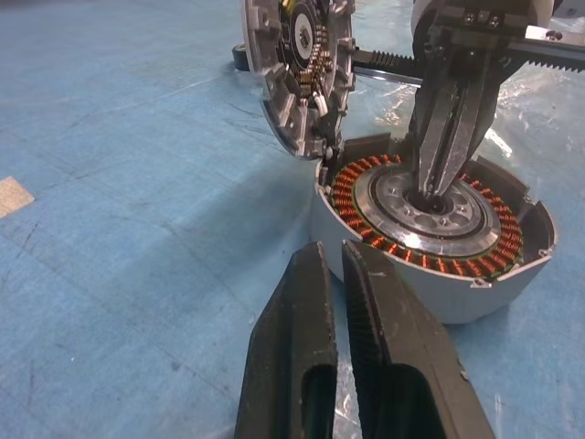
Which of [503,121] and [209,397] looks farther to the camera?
[503,121]

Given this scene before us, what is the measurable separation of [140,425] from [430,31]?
172 mm

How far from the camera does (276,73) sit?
0.332ft

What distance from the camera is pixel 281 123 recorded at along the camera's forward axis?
0.107 metres

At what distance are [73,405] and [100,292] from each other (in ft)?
0.121

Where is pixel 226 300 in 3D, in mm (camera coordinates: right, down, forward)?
(-23, 28, 124)

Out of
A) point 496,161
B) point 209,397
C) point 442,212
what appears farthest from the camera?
point 496,161

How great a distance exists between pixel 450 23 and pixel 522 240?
0.087 meters

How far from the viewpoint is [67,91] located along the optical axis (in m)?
0.226

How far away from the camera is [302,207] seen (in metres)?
0.164

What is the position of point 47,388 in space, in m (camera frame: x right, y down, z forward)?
(-0.066, 0.046, 0.097)

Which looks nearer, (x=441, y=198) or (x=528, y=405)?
(x=528, y=405)

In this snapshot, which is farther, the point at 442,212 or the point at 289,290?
the point at 442,212

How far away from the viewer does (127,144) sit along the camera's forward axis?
0.617ft

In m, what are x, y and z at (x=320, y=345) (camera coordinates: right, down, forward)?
(0.005, 0.021, 0.060)

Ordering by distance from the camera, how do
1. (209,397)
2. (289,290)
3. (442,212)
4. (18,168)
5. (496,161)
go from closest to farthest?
(289,290) → (209,397) → (442,212) → (18,168) → (496,161)

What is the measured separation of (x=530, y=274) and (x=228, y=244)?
10.5cm

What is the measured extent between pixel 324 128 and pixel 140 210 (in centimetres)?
8.3

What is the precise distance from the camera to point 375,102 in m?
0.261

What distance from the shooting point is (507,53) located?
136 mm

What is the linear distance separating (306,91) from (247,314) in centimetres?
8.1

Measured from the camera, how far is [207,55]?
297 millimetres

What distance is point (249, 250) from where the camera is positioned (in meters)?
0.141
